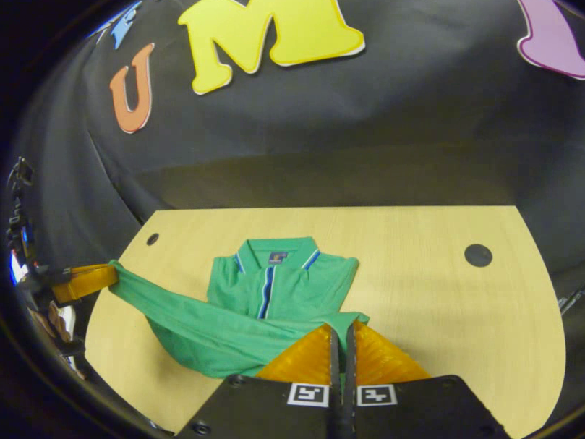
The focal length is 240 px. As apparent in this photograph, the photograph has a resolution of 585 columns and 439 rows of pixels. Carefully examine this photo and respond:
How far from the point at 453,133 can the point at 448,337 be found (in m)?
0.346

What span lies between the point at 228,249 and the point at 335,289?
0.903 ft

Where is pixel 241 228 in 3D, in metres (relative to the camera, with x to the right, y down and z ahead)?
(-0.124, 0.025, 0.556)

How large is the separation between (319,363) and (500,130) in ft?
1.315

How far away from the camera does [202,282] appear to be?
0.448 metres

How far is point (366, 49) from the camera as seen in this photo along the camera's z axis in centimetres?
22.2

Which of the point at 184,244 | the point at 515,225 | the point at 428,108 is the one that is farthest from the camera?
the point at 184,244

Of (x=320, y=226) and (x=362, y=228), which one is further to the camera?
(x=320, y=226)

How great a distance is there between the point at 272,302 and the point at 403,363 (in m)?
0.303

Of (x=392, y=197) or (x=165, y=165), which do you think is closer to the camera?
(x=392, y=197)

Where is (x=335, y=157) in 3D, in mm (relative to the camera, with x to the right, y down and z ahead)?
(73, -124, 390)

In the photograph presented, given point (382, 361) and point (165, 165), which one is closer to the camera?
point (382, 361)

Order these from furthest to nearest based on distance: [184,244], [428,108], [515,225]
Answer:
[184,244], [515,225], [428,108]

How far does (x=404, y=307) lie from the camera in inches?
11.41

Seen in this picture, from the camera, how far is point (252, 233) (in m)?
0.532

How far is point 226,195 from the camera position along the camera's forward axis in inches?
23.18

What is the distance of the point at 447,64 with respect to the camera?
184 millimetres

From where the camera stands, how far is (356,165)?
39.3cm

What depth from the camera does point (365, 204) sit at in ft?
1.568

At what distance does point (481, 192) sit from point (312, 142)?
0.347 meters

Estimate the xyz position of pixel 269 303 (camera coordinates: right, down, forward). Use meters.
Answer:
(-0.043, 0.154, 0.358)

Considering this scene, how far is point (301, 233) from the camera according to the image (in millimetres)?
486
